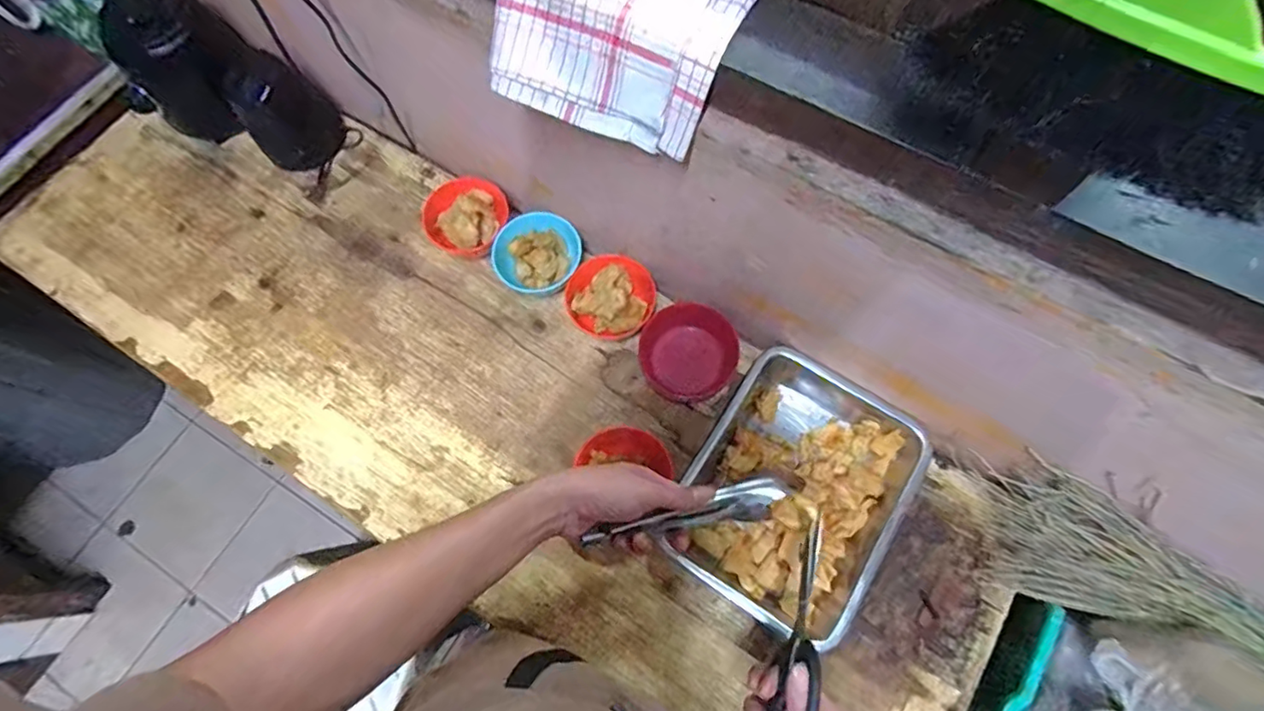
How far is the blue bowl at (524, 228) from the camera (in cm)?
75.0
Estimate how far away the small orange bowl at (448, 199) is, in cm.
77.2
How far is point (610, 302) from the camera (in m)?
0.701
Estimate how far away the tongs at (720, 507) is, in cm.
54.2
